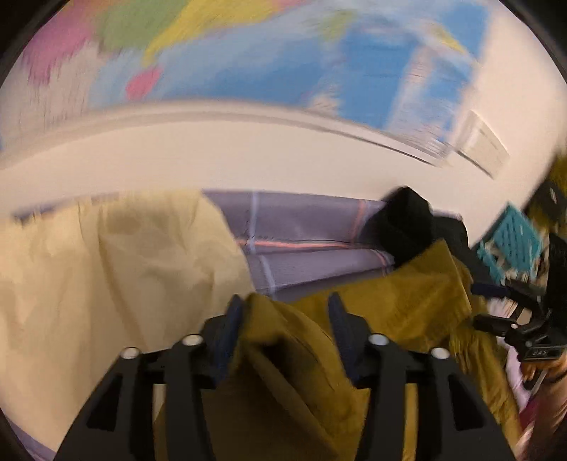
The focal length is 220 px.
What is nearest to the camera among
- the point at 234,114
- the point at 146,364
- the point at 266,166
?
the point at 146,364

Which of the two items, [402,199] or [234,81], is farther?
[402,199]

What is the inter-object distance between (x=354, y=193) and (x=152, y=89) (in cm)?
29.6

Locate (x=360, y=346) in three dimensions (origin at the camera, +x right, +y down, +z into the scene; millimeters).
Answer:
(29, 38, 72)

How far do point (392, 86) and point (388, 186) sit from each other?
16.8cm

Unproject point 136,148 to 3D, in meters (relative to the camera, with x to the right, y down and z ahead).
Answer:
(-0.162, -0.107, 0.184)

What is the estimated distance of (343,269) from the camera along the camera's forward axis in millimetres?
281

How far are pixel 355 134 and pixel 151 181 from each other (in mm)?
254

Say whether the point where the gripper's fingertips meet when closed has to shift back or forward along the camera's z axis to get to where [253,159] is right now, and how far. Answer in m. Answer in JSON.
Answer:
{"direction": "forward", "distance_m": 0.107}

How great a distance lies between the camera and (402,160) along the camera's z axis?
273mm

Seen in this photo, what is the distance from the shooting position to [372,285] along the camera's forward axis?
7.82 inches

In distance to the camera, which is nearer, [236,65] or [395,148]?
[236,65]

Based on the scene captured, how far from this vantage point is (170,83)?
14.1cm

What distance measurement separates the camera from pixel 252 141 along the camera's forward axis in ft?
0.72

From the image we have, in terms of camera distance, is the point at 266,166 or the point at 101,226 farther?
the point at 266,166

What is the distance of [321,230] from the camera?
12.09 inches

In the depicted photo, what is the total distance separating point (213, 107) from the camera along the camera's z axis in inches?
6.90

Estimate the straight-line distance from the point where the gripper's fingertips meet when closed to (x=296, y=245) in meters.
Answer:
0.17

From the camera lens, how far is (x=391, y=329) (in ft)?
0.55

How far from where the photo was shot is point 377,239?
33.2cm

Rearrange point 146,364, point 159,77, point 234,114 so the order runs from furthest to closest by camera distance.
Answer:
point 234,114
point 159,77
point 146,364

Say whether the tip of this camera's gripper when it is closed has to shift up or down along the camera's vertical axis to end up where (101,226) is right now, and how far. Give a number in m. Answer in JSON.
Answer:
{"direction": "up", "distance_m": 0.052}

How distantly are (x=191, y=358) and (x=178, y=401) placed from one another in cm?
1.9

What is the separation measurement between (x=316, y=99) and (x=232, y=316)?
212 mm

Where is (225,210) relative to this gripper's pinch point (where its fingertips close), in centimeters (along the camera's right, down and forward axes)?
(-6.9, -7.6, 12.2)

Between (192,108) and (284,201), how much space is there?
160 mm

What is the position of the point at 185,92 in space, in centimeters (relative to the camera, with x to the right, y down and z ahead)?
(-9.2, -14.4, 15.3)
